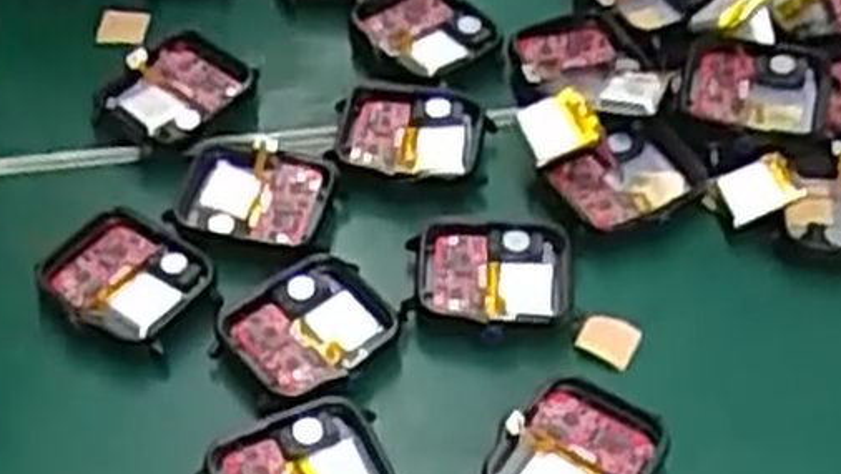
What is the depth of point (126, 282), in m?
0.362
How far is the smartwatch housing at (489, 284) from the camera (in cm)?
36.5
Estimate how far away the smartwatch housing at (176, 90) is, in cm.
40.1
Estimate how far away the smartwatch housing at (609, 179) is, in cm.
38.3
